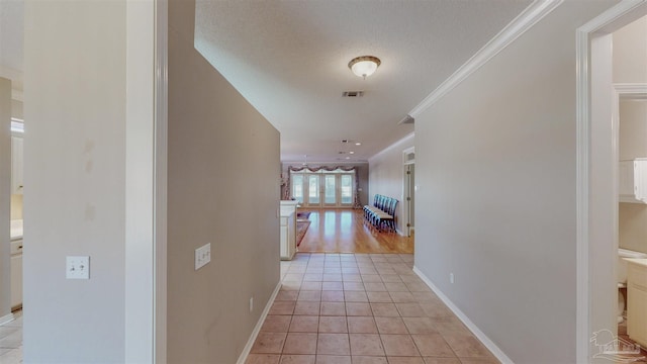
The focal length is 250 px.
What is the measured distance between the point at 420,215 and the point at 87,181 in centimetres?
379

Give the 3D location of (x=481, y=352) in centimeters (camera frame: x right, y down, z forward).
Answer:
(132, 142, 207)

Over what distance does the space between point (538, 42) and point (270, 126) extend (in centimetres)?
239

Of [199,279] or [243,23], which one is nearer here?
[199,279]

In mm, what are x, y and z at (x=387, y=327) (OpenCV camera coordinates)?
(635, 1435, 2451)

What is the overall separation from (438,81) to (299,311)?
2978mm

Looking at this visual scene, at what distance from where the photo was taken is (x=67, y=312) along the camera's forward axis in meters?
1.00

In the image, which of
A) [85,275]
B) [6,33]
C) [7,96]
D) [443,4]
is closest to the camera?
[85,275]

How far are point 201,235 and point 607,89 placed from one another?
2262 millimetres

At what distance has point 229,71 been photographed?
251 cm

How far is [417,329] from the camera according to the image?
242 cm

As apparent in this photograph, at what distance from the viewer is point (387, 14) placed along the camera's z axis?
5.43ft

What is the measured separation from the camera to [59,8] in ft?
3.35

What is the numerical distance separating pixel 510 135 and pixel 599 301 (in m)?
1.15

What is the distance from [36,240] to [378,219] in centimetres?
703

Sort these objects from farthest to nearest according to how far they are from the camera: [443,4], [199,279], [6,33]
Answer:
[6,33]
[443,4]
[199,279]

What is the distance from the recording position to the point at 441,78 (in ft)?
8.79

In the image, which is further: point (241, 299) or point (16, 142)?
point (16, 142)

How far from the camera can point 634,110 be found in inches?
89.1

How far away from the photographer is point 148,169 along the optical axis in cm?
94

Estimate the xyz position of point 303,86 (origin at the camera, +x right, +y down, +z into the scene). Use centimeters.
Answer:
(-23, -111, 288)

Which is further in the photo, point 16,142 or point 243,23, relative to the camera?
point 16,142

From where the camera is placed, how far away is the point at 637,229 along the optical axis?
2223 mm
